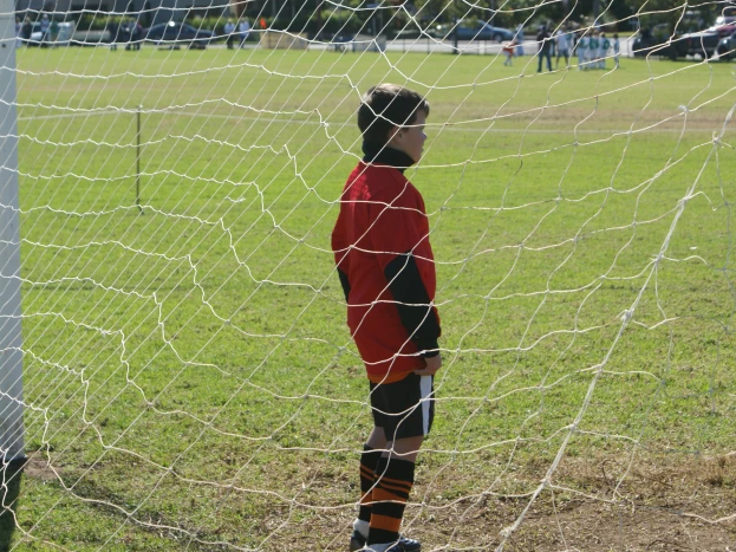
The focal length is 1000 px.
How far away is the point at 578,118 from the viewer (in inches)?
711

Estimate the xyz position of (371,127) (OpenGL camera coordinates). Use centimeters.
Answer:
(1, 47, -314)

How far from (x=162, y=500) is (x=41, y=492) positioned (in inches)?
19.8

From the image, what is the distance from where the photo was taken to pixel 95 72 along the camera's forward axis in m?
21.0

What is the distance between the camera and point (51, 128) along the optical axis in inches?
570

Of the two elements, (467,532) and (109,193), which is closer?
(467,532)

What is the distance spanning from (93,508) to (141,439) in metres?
0.63

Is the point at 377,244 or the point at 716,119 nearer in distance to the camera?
the point at 377,244

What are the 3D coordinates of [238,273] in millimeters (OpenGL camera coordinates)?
(-940, 17, -7230)

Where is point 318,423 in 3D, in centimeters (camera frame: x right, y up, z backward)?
(-22, -66, -446)

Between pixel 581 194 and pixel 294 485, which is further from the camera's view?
pixel 581 194

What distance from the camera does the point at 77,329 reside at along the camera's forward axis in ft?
18.7

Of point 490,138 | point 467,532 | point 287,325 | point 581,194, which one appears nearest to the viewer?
point 467,532

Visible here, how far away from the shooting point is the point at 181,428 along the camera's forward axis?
445cm

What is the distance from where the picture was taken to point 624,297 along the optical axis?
6555 millimetres

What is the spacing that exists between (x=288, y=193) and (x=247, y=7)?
6002 mm

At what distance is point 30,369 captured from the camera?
5.10m

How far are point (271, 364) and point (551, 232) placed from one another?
4093mm

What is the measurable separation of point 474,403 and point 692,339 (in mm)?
1608

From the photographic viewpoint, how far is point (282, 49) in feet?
27.6

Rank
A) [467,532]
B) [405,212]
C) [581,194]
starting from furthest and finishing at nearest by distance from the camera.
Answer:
[581,194] > [467,532] > [405,212]

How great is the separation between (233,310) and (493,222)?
132 inches

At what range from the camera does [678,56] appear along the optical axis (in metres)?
7.05
